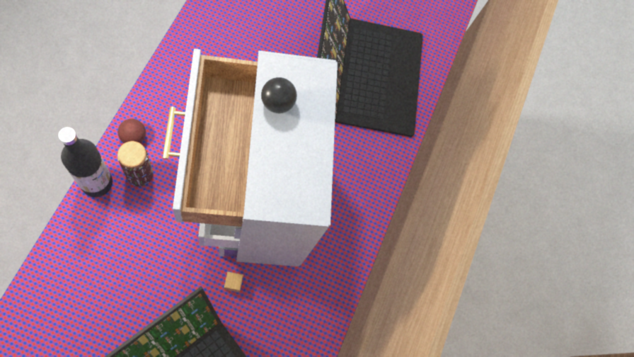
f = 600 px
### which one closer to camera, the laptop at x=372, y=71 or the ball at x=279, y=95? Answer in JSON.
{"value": "ball"}

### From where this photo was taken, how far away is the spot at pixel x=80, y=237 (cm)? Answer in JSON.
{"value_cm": 140}

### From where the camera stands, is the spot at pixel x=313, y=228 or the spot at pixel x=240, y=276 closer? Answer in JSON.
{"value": "spot at pixel x=313, y=228"}

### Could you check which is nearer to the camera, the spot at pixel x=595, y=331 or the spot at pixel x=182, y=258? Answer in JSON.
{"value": "spot at pixel x=182, y=258"}

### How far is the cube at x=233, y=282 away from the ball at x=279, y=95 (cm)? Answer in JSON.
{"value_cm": 52}

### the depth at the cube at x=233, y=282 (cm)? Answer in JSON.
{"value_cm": 138}

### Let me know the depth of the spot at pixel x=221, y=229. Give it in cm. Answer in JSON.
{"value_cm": 134}

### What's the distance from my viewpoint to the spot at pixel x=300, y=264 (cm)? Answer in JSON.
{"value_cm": 143}

